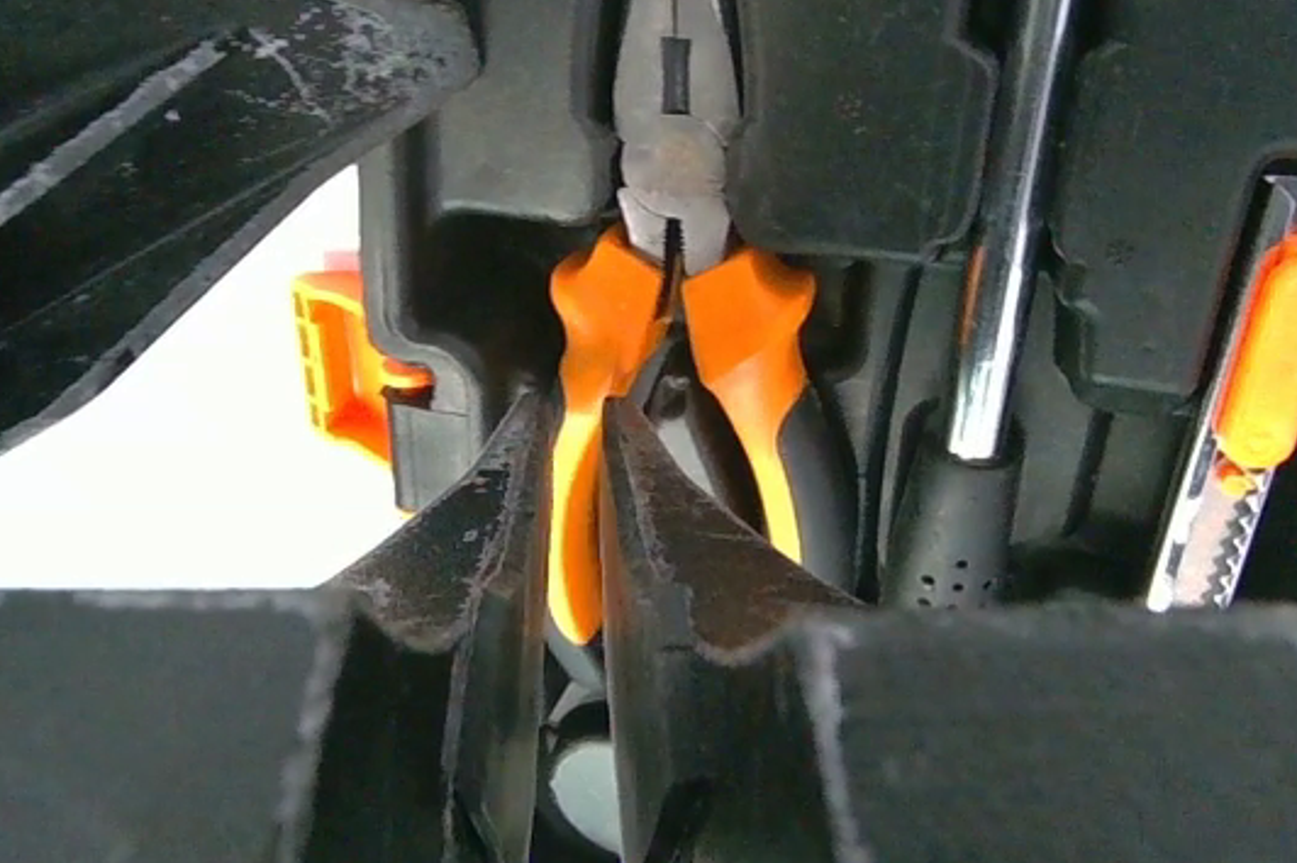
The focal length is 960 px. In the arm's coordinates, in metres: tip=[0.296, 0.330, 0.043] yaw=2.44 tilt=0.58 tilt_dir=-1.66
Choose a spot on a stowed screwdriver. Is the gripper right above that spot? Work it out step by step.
Stowed screwdriver: pixel (1281, 330)
Going straight down, the gripper lands at: (573, 411)
Error right in the image: about 0.090 m
Error up in the image: about 0.026 m
Image right, in the arm's axes = (cos(yaw), sin(yaw)) = (cos(2.44), sin(2.44)) = (-0.764, 0.645)
Image up, in the arm's axes = (-sin(yaw), cos(yaw)) = (-0.645, -0.764)
Move = error right * image right + error up * image up = 0.090 * (-0.764, 0.645) + 0.026 * (-0.645, -0.764) = (-0.086, 0.038) m
Target = tip + move = (0.296, 0.330) + (-0.086, 0.038) = (0.210, 0.368) m
Length of the move = sqrt((-0.086)^2 + 0.038^2) = 0.094 m
Lined up (within 0.02 m)? 0.094 >= 0.02, so no
